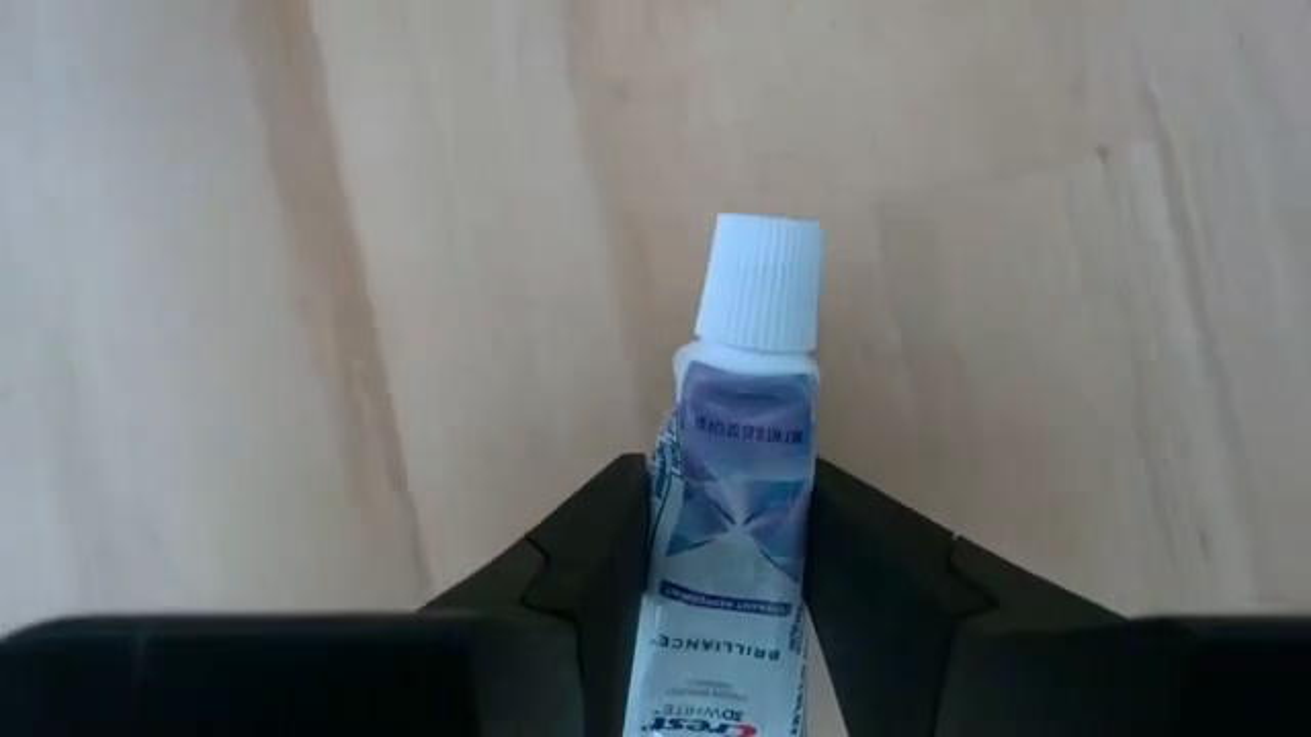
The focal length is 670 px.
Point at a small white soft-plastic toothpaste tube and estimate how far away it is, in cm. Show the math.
Position in the image: (717, 682)
Endpoints: (650, 474), (812, 481)
Span in the image = √((812 - 650)² + (481 - 474)²) = 162 px
True span ≈ 2.3 cm
Depth = focal length × true span / span in the image = 670 × 2.3 / 162 = 9.5 cm
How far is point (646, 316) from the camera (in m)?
0.117
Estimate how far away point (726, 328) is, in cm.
9.6
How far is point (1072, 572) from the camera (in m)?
0.110
